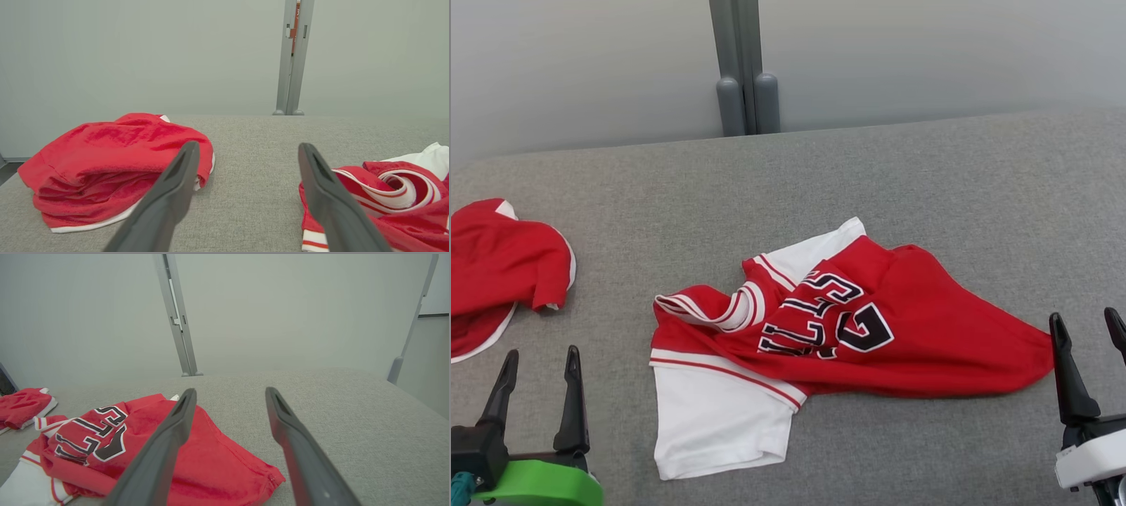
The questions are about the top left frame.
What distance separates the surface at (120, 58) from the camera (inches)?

28.0 inches

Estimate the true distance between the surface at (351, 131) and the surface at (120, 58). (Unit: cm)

63.3 centimetres

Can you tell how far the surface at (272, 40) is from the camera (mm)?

685 millimetres

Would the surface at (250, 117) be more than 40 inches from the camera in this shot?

no

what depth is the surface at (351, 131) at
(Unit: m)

0.386 metres

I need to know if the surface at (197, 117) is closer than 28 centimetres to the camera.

no

